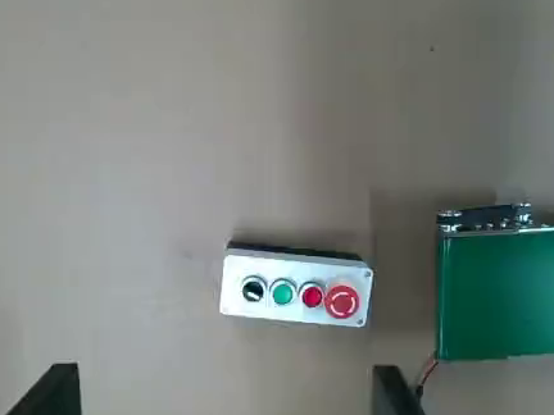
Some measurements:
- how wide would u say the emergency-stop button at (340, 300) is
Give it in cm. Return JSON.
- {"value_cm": 3.7}
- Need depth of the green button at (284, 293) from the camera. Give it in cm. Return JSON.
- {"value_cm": 55.9}
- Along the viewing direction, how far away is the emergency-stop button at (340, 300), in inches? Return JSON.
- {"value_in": 21.7}
